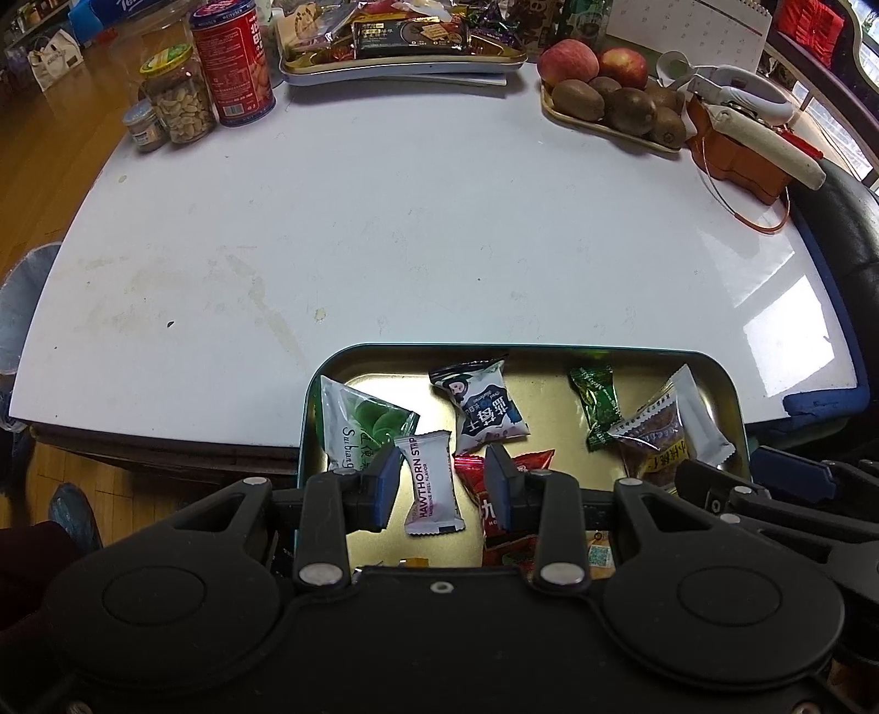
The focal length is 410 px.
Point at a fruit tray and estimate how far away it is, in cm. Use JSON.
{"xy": [550, 112], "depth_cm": 40.8}
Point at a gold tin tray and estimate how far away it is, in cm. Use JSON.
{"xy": [391, 373], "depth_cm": 27.5}
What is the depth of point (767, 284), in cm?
35.1
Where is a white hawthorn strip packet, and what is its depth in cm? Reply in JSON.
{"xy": [434, 514], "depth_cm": 23.4}
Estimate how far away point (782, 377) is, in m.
0.307
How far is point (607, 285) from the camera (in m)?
0.327
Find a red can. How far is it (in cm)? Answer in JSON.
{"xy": [224, 58], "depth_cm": 30.0}
